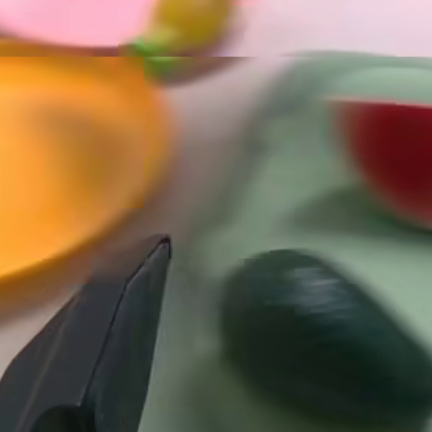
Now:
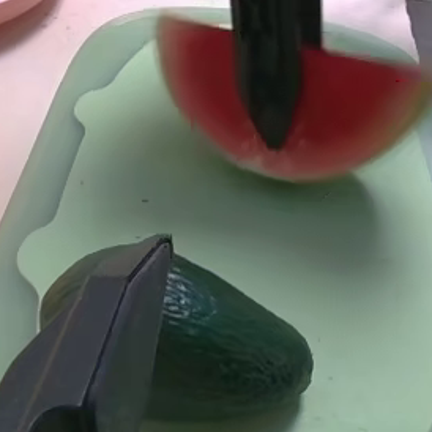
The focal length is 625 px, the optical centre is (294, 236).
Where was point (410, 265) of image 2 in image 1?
out of view
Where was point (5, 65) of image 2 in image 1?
[197, 90]
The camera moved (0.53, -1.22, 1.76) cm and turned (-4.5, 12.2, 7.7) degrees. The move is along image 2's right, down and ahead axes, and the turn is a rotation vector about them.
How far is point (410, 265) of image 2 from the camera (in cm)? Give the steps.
Same point in image 1: out of view, so can't triangulate
Depth by eye ≈ 28.4 cm
